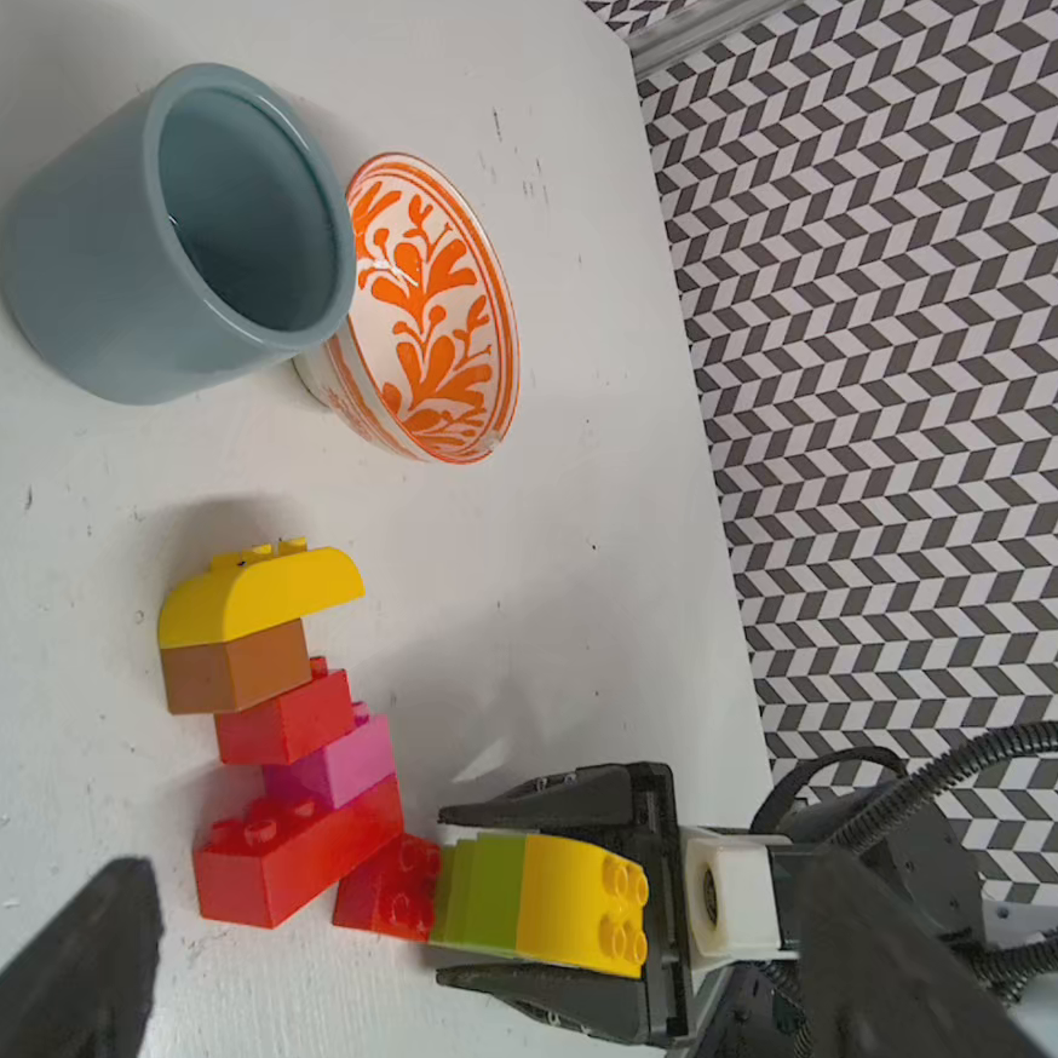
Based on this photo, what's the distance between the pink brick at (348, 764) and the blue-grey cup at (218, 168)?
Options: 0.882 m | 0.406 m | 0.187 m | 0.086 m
0.187 m
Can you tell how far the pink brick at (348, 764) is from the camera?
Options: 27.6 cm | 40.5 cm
27.6 cm
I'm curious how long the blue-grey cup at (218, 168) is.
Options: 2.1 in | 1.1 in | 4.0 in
4.0 in
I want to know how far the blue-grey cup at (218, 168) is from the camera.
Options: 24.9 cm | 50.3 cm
24.9 cm
